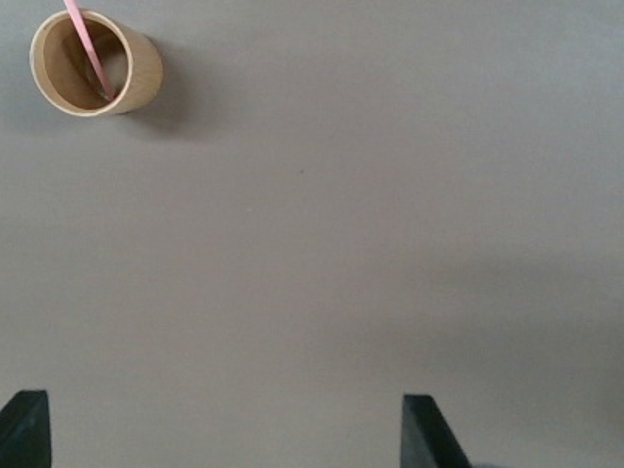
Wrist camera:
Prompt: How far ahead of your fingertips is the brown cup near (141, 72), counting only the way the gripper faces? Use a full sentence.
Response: The remaining forward travel before the fingers are even with the brown cup near (141, 72) is 35.0 centimeters.

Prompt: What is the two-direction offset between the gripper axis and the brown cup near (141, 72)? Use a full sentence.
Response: In gripper coordinates, pointing the fingers straight at the brown cup near (141, 72) calls for a shift of 9.4 centimeters left and 11.8 centimeters up.

